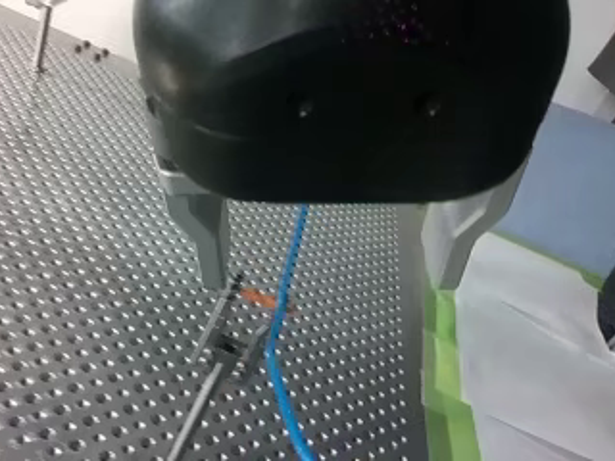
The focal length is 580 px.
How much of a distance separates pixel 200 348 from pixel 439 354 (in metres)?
0.358

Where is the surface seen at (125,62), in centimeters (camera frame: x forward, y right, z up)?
(88.6, -27.5, 25.5)

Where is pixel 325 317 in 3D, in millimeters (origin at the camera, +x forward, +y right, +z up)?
(567, 18, -85)

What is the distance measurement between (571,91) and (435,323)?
1.028 meters

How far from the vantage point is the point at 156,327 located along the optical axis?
0.465 m

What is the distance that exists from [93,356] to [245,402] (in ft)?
0.385

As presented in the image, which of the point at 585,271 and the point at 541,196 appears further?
the point at 541,196

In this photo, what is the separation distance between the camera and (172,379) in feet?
1.422

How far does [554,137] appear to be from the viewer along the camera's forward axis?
4.043 feet

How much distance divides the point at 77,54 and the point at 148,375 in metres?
0.585

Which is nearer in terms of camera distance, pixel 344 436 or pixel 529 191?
pixel 344 436

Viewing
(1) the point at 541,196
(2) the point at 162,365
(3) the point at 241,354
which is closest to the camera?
(3) the point at 241,354

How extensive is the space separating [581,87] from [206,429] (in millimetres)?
1333

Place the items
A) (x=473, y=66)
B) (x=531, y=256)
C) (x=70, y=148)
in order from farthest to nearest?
(x=531, y=256) > (x=70, y=148) > (x=473, y=66)

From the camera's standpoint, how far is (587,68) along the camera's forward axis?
1.404m

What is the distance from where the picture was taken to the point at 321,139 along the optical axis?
0.084 m

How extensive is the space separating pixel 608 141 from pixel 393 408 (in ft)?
3.304

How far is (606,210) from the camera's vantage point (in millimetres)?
1115

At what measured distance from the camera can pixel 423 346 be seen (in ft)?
1.955

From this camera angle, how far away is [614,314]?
0.878 metres

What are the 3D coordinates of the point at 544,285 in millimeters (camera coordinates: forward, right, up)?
(860, 343, -80)

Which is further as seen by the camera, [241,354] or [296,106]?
[241,354]

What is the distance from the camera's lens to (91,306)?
456mm
